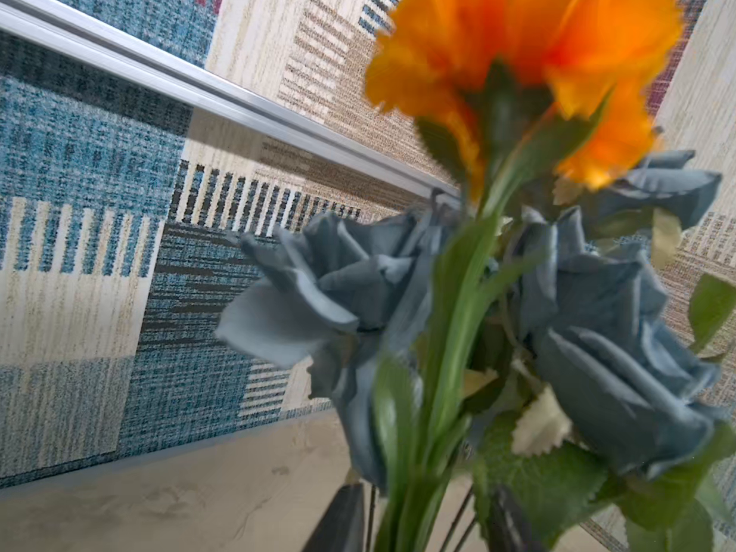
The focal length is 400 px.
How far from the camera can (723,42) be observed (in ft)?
1.750

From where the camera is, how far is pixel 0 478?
433mm

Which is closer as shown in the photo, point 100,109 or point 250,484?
point 100,109

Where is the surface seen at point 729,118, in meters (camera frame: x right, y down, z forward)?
(0.537, -0.220, 0.523)

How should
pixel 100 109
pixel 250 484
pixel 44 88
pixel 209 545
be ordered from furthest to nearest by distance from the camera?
pixel 250 484, pixel 209 545, pixel 100 109, pixel 44 88

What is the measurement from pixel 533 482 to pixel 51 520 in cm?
45.3

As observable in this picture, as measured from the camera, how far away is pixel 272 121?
0.411 metres

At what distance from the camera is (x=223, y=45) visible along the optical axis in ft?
1.322

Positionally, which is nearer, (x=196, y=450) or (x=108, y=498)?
(x=108, y=498)

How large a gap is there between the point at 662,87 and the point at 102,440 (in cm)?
89.8

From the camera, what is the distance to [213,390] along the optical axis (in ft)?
1.826

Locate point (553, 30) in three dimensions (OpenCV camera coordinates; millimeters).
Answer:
(40, -49, 81)

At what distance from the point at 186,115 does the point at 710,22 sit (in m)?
0.744

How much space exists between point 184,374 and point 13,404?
5.76 inches

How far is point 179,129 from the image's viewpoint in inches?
16.30

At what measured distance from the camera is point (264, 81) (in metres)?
0.439

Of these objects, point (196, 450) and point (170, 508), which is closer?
point (170, 508)

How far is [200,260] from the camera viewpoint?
480mm

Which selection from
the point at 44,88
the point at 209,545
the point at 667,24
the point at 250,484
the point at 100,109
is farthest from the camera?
the point at 250,484

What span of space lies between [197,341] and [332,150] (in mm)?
268

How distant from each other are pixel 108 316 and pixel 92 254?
0.064 metres

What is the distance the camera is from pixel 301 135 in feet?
1.425

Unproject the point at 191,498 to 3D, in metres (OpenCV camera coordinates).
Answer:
(-0.182, 0.221, 0.455)
